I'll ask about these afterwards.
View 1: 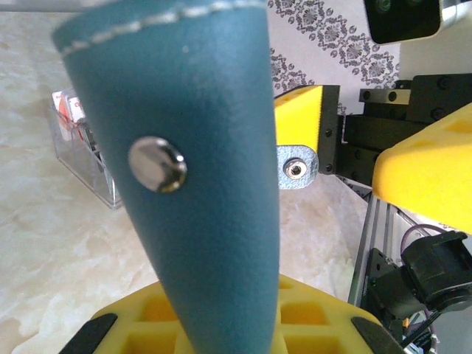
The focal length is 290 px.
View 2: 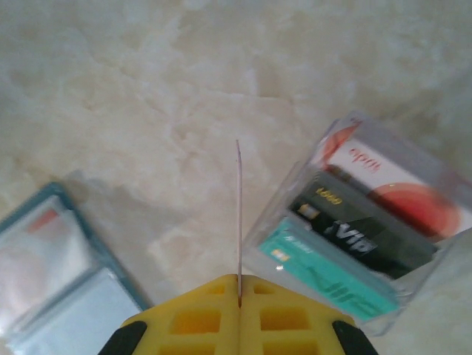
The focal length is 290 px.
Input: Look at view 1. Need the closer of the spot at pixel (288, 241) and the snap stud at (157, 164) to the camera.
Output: The snap stud at (157, 164).
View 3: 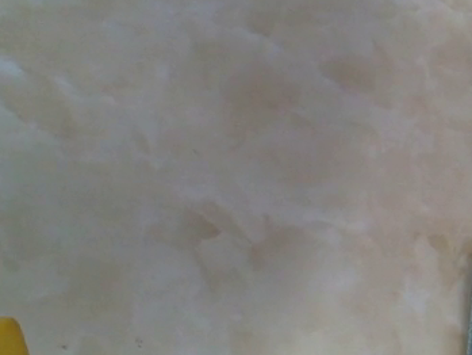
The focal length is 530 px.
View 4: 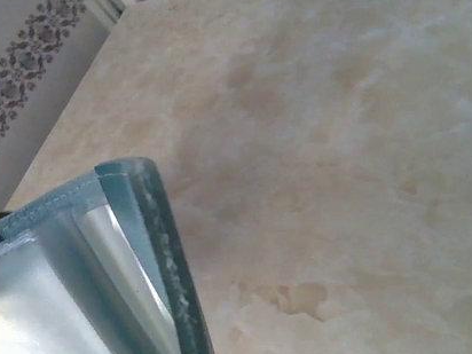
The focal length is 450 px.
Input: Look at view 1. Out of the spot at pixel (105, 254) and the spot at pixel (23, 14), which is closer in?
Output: The spot at pixel (105, 254).
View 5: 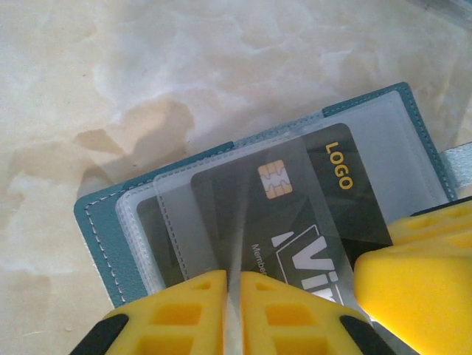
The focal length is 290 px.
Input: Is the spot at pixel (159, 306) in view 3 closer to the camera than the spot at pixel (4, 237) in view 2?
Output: Yep.
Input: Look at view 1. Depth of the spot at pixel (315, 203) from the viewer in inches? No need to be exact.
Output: About 21 inches.
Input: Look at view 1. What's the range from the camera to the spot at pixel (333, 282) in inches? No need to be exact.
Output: About 17 inches.
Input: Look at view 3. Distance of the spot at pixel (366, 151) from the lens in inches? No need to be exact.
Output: About 8 inches.
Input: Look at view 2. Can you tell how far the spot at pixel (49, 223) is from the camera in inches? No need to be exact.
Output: About 9 inches.
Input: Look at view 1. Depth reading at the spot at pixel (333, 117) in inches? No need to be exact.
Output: About 8 inches.
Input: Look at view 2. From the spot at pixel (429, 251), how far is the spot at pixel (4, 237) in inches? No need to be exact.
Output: About 12 inches.
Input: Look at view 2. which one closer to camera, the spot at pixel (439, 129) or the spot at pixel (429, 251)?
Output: The spot at pixel (429, 251).
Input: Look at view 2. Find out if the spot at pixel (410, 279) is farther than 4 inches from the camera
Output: Yep.
